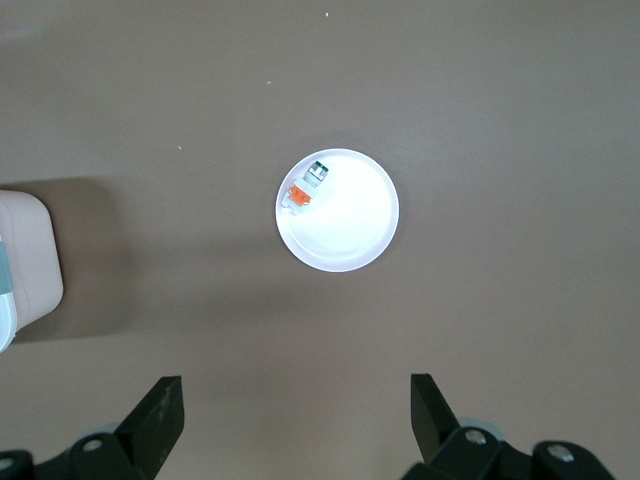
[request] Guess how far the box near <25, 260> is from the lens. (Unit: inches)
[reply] 20.6
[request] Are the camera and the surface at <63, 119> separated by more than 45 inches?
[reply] No
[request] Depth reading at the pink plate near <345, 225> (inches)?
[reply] 23.6
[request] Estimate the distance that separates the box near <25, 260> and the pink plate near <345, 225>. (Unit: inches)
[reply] 17.8
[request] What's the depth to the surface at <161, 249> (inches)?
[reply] 24.2
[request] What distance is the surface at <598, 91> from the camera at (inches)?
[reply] 22.3
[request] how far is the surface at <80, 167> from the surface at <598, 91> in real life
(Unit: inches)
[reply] 31.2
